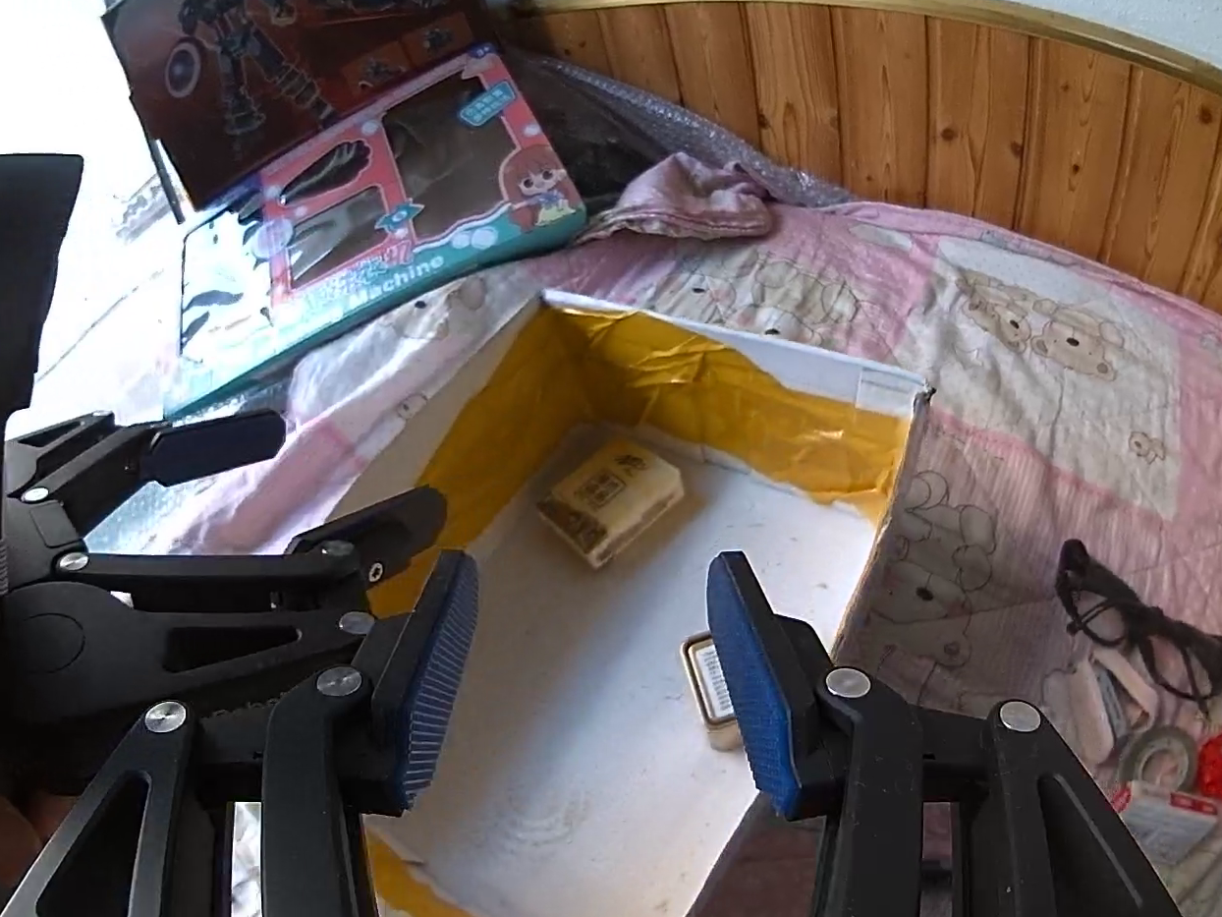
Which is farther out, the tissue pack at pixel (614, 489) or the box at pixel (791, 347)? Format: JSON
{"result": "tissue pack"}
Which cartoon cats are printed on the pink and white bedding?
They're bears, not cats.
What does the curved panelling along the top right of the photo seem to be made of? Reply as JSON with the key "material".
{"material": "wood"}
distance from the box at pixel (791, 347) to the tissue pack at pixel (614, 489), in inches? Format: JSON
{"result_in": 5.5}
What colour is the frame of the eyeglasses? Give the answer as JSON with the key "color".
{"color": "black"}
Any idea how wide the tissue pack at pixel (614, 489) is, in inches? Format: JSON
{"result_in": 3.1}
